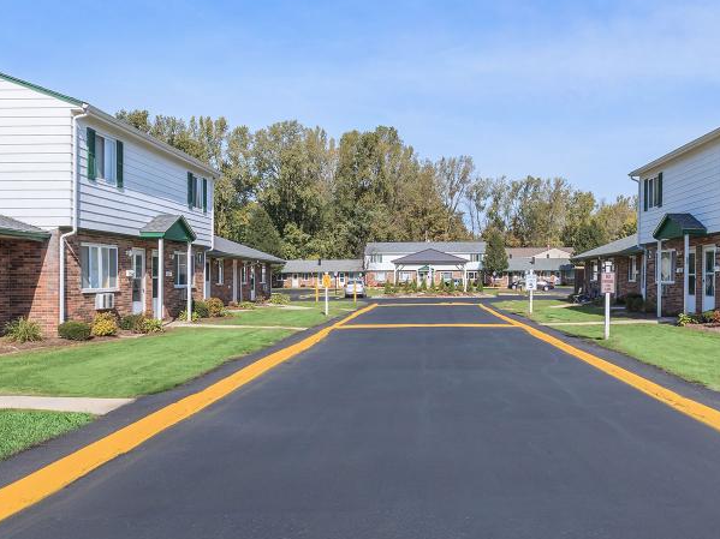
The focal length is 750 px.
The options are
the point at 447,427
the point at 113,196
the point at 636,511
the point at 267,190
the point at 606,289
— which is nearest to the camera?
the point at 636,511

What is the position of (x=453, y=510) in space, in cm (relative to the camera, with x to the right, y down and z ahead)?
(66, 169, 504)

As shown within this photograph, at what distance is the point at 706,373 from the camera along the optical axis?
1152 cm

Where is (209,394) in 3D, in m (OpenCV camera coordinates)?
(-2.04, 1.75, 10.50)

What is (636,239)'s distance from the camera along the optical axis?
33.0 metres

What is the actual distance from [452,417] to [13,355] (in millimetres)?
11050

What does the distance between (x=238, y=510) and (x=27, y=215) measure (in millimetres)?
16645

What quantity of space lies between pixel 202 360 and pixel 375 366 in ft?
10.9

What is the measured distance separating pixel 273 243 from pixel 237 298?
26610mm

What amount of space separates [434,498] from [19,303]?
17111 mm

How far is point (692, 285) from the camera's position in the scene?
2541cm

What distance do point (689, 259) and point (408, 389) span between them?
19.1 metres

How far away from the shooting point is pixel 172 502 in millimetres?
5521

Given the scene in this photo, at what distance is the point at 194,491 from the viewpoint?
5.78 metres

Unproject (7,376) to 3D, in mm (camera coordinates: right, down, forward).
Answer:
(-5546, 1752, 12516)

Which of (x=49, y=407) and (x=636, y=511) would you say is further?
(x=49, y=407)

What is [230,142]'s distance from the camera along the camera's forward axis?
78.5 metres

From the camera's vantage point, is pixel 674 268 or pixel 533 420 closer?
pixel 533 420

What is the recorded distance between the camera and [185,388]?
11.2 metres

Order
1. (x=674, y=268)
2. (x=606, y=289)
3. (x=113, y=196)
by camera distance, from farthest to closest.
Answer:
(x=674, y=268) → (x=113, y=196) → (x=606, y=289)

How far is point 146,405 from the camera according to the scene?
9760 millimetres

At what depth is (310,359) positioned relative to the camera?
14916 mm
